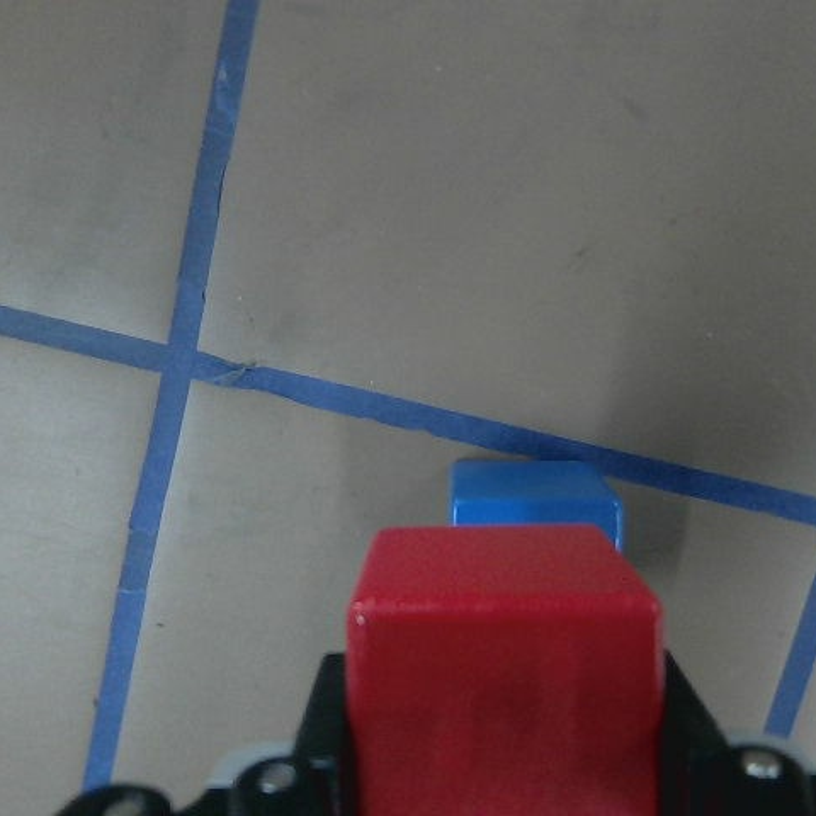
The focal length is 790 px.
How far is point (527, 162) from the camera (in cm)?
25.8
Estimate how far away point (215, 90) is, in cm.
25.6
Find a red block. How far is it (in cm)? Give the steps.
Position in the image: (505, 658)
Opposite edges: (347, 670), (662, 670)
Size in pixels = 662 - 347 = 315 px
True size ≈ 5.0 cm
Distance from the camera = focal length × true size / size in pixels = 790 × 5.0 / 315 = 12.5 cm
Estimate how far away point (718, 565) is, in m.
0.28
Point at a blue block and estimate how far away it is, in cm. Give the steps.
Position in the image: (490, 492)
Opposite edges: (452, 483), (620, 508)
Size in pixels = √((620 - 452)² + (508 - 483)²) = 170 px
True size ≈ 5.1 cm
Distance from the camera = focal length × true size / size in pixels = 790 × 5.1 / 170 = 23.7 cm
